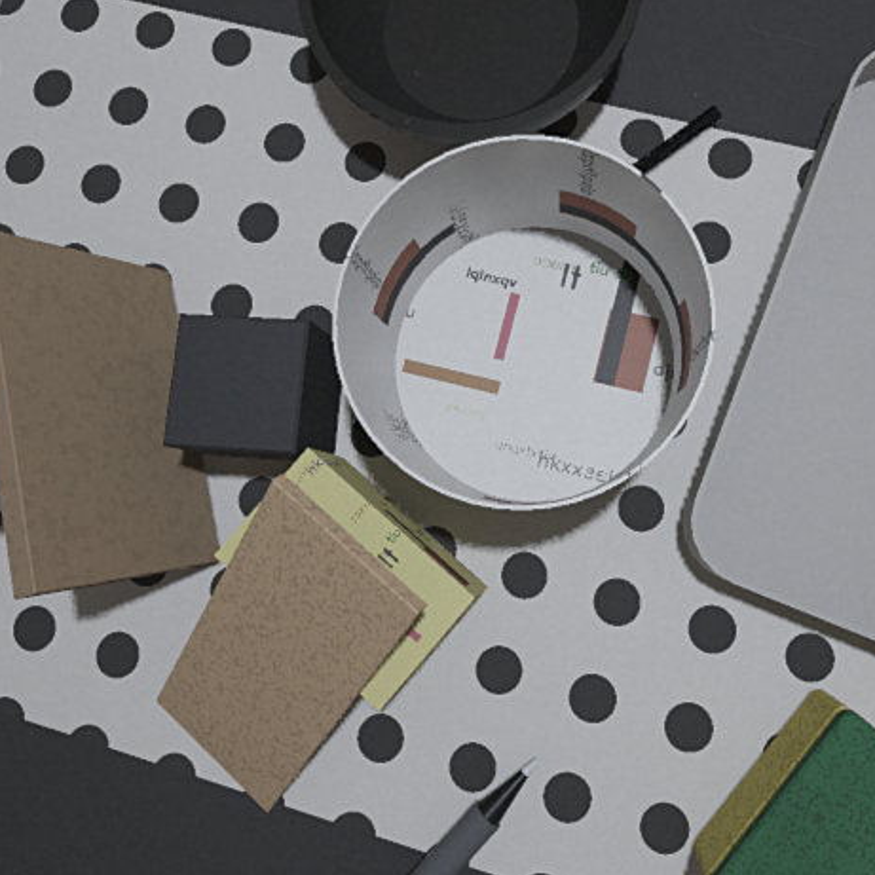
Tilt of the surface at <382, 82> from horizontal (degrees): 50
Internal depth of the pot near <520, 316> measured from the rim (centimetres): 6.5
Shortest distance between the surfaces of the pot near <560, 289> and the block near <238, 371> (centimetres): 1.8
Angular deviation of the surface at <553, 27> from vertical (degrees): 90
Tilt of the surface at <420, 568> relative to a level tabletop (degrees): 1
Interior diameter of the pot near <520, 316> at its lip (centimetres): 10.5
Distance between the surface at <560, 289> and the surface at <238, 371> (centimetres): 11.4
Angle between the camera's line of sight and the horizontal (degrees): 79
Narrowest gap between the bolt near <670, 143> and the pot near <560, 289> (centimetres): 2.4
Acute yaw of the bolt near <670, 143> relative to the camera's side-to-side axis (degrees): 36
